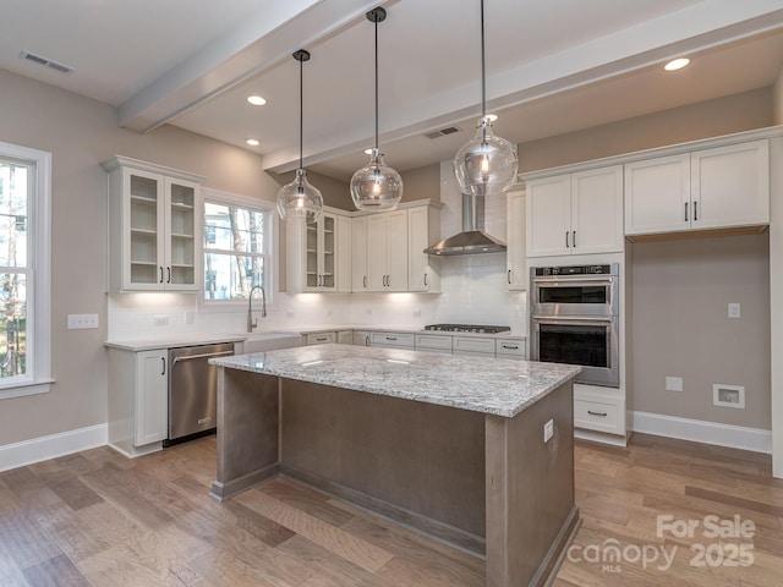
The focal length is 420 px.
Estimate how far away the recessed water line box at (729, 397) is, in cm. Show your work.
Edge pixels: (713, 396), (745, 396)
Real size ≈ 27.4 cm
Apparent size = 745 - 713 = 32 px
Distance = focal length · real size / apparent size = 420 · 27.4 / 32 = 359.6 cm
